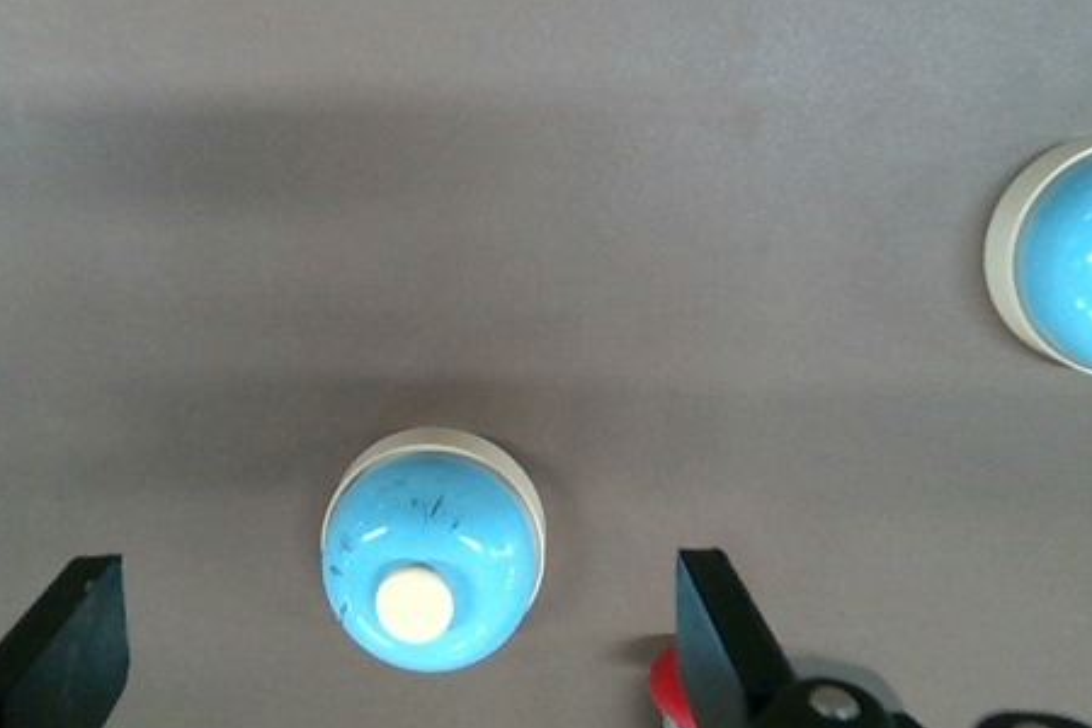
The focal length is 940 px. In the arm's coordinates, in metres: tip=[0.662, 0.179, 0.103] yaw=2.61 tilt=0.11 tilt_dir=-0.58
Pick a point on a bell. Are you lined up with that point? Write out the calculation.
Bell: at (428, 554)
Where the gripper would land: (463, 392)
Error right in the image ≈ -0.005 m
Error up in the image ≈ -0.031 m
Image right, in the arm's axes = (cos(yaw), sin(yaw)) = (cos(2.61), sin(2.61)) = (-0.862, 0.507)
Image up, in the arm's axes = (-sin(yaw), cos(yaw)) = (-0.507, -0.862)
Move = error right × image right + error up × image up = -0.005 × (-0.862, 0.507) + (-0.031) × (-0.507, -0.862) = (0.020, 0.024) m
New position = tip + move = (0.662, 0.179) + (0.020, 0.024) = (0.682, 0.203) m
Length of the move = √(0.020² + 0.024²) = 0.031 m
Lined up (within 0.02 m)? 0.031 ≥ 0.02, so no
